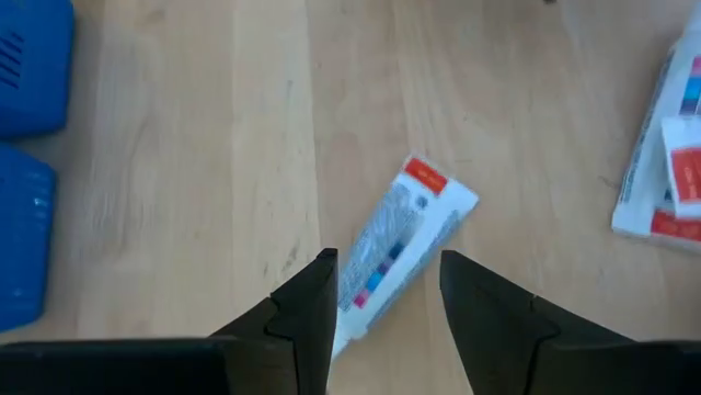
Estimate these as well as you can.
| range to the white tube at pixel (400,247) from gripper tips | 4.6cm. |
